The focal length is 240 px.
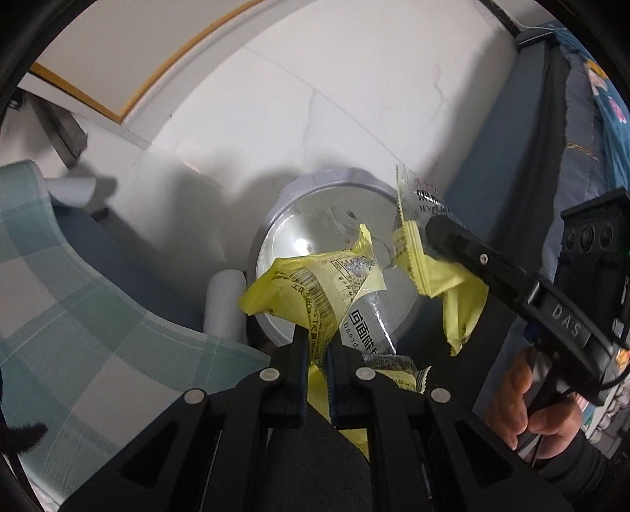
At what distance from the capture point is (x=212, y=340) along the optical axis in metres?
0.22

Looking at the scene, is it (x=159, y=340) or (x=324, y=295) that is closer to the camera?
(x=324, y=295)

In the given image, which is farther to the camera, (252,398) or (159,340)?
(159,340)

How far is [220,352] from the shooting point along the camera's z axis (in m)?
0.21

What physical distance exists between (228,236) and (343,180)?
0.27m

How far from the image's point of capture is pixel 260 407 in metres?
0.06

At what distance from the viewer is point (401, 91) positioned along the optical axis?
1.328 feet

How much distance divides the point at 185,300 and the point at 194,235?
0.13 m

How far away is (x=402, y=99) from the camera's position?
40.9cm

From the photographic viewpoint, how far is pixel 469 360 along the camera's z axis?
0.725 ft

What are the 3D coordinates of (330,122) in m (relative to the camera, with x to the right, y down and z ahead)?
(0.031, -0.275, 0.398)

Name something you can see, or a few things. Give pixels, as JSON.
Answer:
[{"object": "round grey trash bin", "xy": [284, 221]}, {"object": "teal checked cloth", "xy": [59, 299]}, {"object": "blue bed", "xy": [583, 118]}]

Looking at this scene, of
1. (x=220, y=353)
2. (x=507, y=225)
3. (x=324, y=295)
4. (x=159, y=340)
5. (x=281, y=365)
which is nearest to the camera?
(x=281, y=365)

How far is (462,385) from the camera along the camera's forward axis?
0.688 ft

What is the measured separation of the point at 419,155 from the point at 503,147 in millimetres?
201

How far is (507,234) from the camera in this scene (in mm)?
263

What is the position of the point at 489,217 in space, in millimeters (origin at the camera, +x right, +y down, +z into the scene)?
(285, -83, 315)

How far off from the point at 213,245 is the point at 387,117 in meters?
0.43
